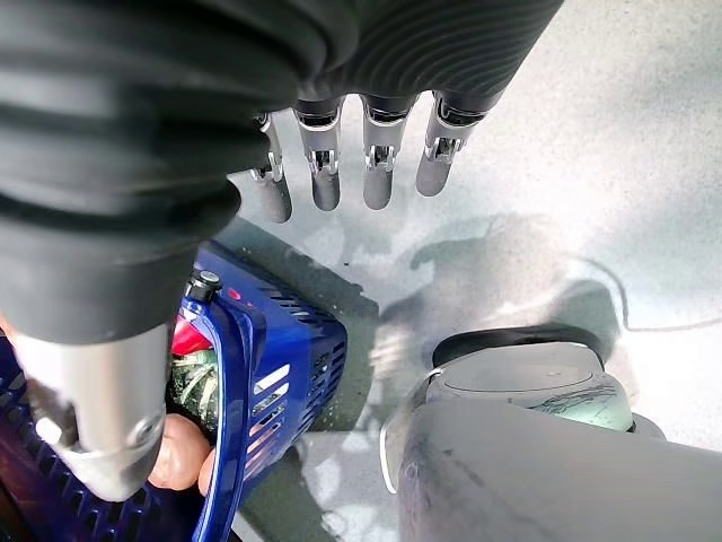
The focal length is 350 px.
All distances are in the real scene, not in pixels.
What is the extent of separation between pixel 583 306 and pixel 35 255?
0.529 metres

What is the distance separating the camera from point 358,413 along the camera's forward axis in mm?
547

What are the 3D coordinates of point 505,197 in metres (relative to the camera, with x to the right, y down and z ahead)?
(0.211, -0.118, 0.465)

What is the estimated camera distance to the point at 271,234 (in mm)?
574

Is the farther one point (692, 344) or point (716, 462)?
point (692, 344)

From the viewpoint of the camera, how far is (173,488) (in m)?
0.423

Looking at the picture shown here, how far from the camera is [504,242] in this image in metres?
0.469

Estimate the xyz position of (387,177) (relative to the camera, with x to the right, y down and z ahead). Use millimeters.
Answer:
(22, -54, 174)

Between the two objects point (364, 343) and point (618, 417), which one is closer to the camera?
point (618, 417)

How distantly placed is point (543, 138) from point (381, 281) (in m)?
0.273

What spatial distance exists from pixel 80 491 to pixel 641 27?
824mm

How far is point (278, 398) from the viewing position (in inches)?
11.85

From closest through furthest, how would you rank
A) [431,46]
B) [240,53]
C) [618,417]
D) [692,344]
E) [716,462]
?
[240,53], [431,46], [716,462], [618,417], [692,344]

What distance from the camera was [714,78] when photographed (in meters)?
0.393

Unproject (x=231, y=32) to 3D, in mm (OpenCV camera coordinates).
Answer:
(-14, -31, 44)

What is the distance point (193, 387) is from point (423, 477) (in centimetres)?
40.9

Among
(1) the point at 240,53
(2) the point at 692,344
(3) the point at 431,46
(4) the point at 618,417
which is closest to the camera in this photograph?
(1) the point at 240,53

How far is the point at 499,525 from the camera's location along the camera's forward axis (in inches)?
3.67

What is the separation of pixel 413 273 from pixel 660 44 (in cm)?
38.7

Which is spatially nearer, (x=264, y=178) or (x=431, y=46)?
(x=431, y=46)

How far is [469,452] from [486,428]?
0.66 inches

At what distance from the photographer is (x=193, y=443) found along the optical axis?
440mm

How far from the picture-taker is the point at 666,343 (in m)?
0.428
